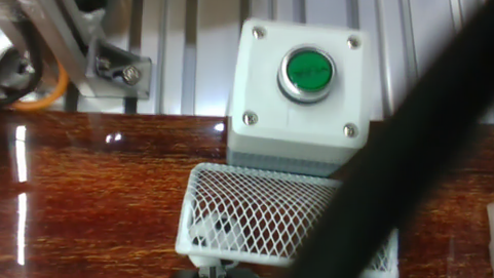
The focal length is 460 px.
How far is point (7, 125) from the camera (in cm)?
30.8
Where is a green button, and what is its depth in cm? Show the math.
Location: (310, 70)
Endpoints: (294, 55), (325, 86)
Size in the image = sqrt((325 - 294)^2 + (86 - 55)^2) = 44 px
Physical size: about 2.2 cm
Depth = focal length * physical size / size in the image = 460 * 2.2 / 44 = 23.0 cm
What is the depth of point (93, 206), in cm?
29.7
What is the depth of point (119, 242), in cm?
29.2
